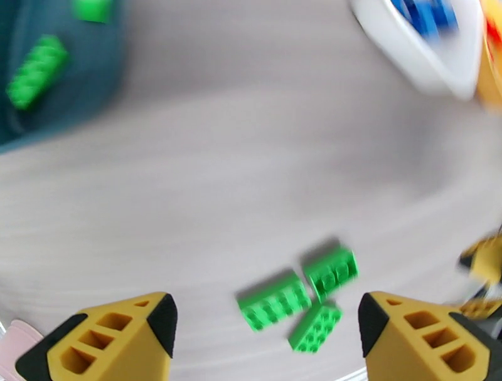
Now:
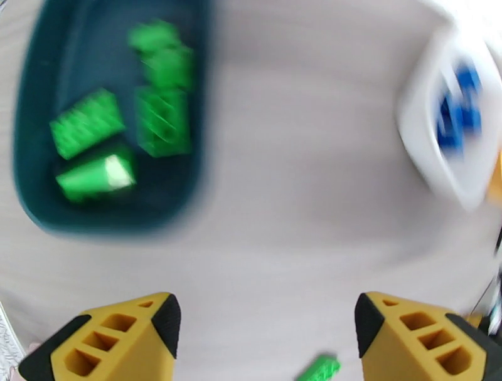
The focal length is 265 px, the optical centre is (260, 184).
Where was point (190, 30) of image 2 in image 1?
out of view
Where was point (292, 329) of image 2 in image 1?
[269, 261]
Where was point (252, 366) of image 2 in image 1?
[231, 317]
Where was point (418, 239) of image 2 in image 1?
[411, 141]
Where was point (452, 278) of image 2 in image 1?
[464, 199]
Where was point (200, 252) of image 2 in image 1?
[139, 165]
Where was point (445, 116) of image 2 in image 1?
[411, 9]
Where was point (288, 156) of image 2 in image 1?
[224, 47]
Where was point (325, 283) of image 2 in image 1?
[299, 195]
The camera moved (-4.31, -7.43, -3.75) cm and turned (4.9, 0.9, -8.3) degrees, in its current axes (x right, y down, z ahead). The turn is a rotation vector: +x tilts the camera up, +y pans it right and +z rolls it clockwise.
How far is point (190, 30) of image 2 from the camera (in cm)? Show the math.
Same point in image 1: out of view, so can't triangulate
Depth ≈ 20.0 cm
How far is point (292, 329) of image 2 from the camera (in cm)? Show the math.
Same point in image 1: (269, 261)
Lens distortion: too large to triangulate
Depth ≈ 26.5 cm
